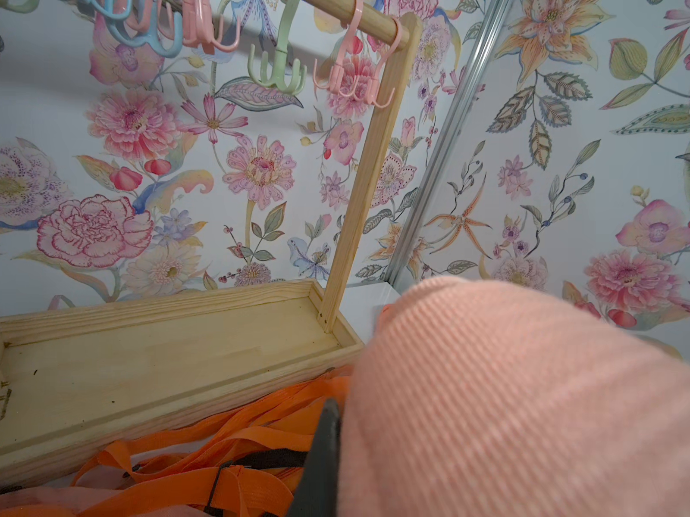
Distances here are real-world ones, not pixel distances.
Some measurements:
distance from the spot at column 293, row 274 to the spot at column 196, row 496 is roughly 515 millimetres
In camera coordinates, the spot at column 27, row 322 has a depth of 448 millimetres.
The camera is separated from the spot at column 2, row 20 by 336 millimetres.
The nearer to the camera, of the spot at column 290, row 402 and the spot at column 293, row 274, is the spot at column 290, row 402.
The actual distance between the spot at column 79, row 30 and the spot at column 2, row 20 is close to 71 millimetres.
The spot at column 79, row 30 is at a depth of 370 millimetres.
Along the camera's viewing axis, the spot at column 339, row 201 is 745 millimetres out.
